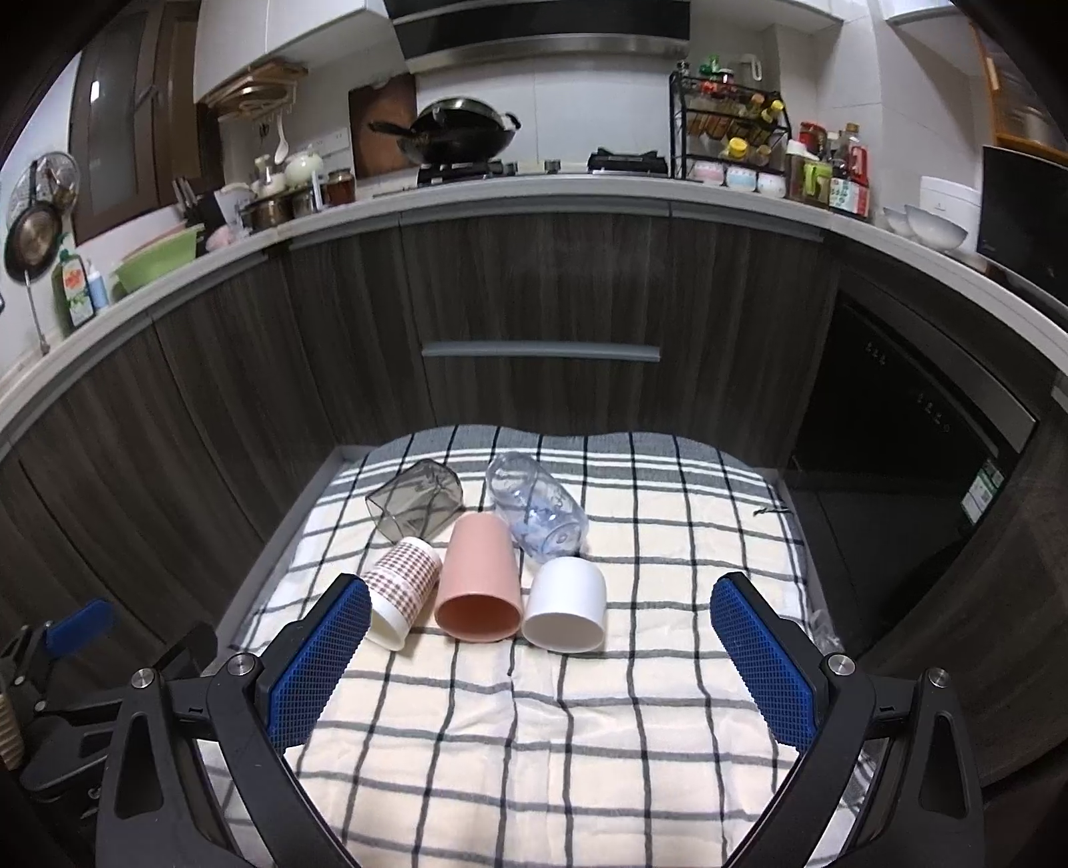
(1) Nearer to camera: the pink cup near column 487, row 610, or the checked cloth near column 635, row 752?
Solution: The checked cloth.
(2) Give me the range from the camera to the white cup near column 569, row 598. Answer in centimeters. Round it.
Solution: About 30 centimeters.
(3) In the real world, how wide is the white cup near column 569, row 598? Answer in centimeters. Round it.
Solution: About 6 centimeters.
(4) Camera-to-patterned paper cup near column 402, row 577 range? Answer in centimeters. Round it.
Solution: About 33 centimeters.
(5) Before the grasp: does the pink cup near column 487, row 610 fit within a 5 centimeters grip aperture? (Y/N)
Solution: N.
